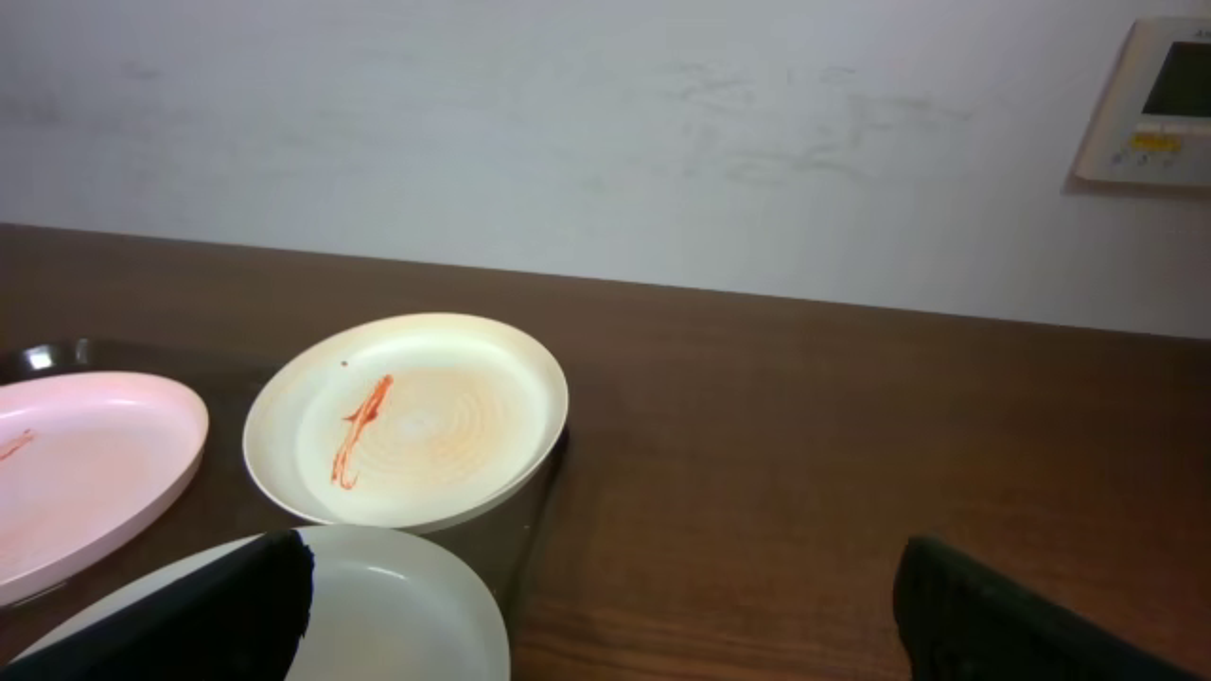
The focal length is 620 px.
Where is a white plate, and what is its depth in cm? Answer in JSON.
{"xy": [405, 424], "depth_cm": 38.8}
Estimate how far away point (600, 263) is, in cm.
62.7
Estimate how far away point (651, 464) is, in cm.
38.1
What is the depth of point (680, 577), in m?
0.305
